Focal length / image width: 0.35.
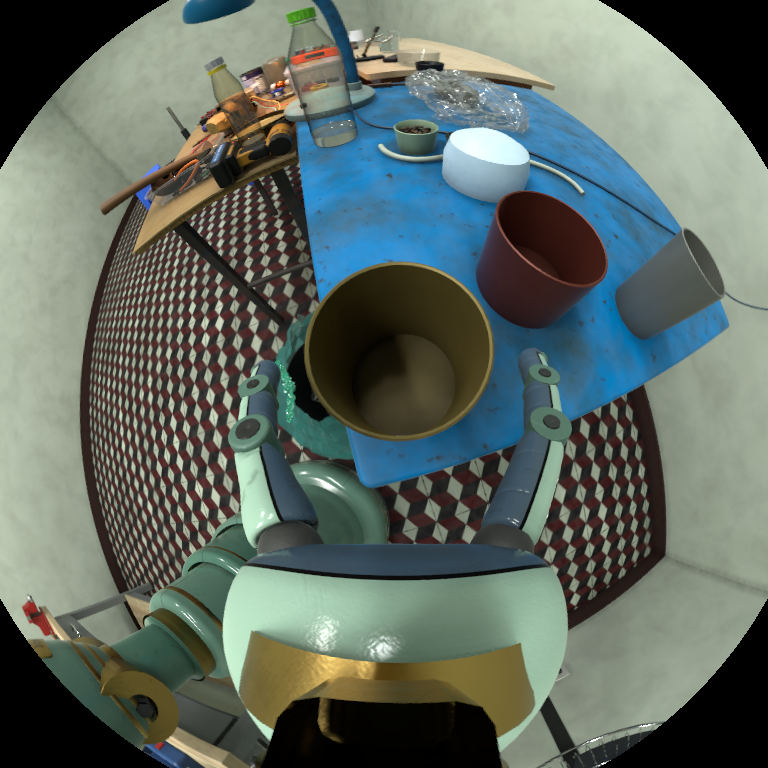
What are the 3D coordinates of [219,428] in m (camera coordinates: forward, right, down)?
(1.005, -0.726, 0.196)

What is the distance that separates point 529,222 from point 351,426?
0.220m

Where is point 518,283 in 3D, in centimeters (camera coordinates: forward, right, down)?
(15.0, 8.9, -6.6)

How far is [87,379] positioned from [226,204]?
1815 mm

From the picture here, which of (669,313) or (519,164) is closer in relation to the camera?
(669,313)

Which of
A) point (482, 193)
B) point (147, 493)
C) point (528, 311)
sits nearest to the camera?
point (528, 311)

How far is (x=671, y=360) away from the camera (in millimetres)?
169

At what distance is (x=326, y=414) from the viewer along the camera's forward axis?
945mm

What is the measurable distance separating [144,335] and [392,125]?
1.789 m

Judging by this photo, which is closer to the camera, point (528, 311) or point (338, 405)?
point (338, 405)

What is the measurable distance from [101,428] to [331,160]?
2231 mm

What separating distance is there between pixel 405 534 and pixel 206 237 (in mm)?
1993

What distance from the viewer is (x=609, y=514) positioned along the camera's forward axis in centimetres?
76.5

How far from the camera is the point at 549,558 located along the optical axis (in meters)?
0.768

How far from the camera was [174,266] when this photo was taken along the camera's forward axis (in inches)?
49.76

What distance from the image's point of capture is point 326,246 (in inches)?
8.92

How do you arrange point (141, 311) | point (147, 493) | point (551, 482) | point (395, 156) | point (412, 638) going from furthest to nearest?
point (141, 311) → point (147, 493) → point (395, 156) → point (551, 482) → point (412, 638)

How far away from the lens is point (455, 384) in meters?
0.186

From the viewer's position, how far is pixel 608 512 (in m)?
0.768

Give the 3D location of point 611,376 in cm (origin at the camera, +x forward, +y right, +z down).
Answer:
(17.7, 20.5, -0.7)

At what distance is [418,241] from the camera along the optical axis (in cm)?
21.8

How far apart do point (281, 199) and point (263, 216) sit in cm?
15.9

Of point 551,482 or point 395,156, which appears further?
point 395,156
